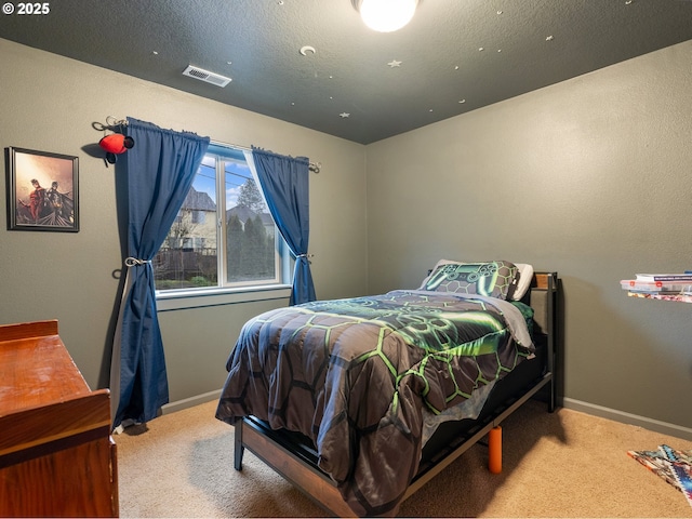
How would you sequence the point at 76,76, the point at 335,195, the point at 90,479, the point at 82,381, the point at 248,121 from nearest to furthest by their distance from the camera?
the point at 90,479
the point at 82,381
the point at 76,76
the point at 248,121
the point at 335,195

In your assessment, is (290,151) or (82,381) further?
(290,151)

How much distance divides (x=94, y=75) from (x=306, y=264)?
199cm

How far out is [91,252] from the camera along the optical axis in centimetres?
216

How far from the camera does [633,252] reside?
7.21 ft

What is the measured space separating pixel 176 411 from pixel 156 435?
1.10 feet

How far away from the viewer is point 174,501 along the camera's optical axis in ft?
5.07

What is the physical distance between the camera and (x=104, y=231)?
7.26 feet

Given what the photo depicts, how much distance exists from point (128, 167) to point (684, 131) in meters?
3.46

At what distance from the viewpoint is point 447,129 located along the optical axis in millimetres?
3076

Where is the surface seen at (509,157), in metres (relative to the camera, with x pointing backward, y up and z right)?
(-2.71, 0.82, 1.31)

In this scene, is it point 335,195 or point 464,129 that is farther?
point 335,195

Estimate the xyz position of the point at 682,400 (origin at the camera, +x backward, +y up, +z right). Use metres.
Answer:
(-2.05, -0.86, 2.04)

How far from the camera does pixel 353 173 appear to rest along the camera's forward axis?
3.69m

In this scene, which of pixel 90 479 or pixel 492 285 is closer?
pixel 90 479

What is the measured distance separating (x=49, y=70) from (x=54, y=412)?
236 centimetres

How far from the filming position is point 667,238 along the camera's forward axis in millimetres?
2082

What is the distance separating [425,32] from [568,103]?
1285 mm

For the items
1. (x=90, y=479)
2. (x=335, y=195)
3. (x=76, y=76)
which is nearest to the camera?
(x=90, y=479)

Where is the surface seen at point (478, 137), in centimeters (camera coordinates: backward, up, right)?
(-288, 104, 113)

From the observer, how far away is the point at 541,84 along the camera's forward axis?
8.16ft

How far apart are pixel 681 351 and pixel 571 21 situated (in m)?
2.03

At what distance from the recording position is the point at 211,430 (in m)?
2.18
